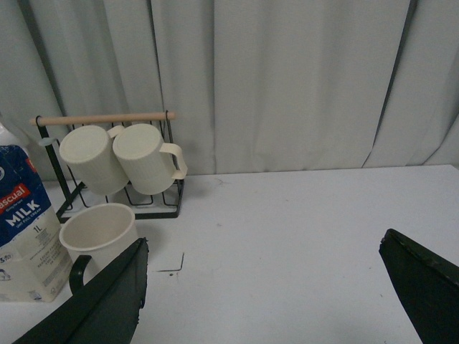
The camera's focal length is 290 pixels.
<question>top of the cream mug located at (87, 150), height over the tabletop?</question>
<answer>6.7 inches.</answer>
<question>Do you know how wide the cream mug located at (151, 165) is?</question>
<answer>3.5 inches.</answer>
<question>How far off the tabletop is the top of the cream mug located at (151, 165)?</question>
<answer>6.6 inches.</answer>
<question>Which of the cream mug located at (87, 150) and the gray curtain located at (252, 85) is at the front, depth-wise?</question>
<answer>The cream mug.</answer>
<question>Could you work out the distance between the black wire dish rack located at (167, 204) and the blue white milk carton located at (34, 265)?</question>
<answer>9.2 inches.</answer>
